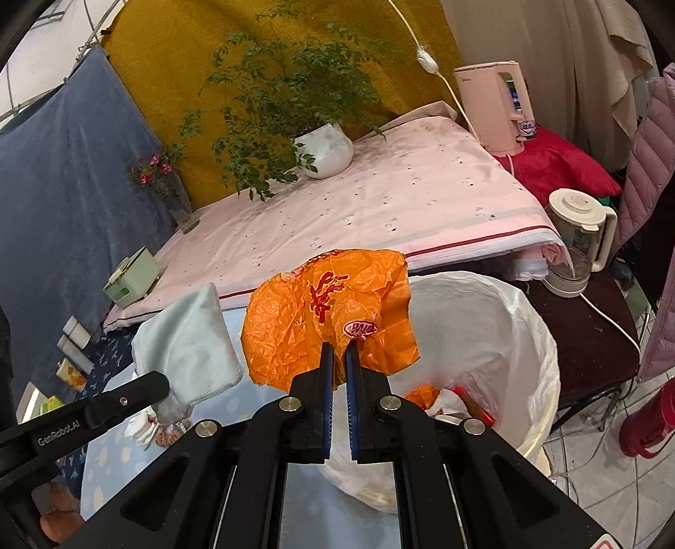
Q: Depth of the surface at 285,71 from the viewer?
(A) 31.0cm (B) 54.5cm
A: B
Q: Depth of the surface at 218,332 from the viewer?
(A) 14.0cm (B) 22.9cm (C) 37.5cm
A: A
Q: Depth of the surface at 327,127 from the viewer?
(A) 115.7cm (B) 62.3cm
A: B
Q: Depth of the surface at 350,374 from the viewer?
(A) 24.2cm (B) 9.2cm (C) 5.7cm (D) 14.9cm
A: B
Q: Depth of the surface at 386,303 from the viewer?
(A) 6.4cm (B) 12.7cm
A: B
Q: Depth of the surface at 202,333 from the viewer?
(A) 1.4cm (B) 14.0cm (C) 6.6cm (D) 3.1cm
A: B
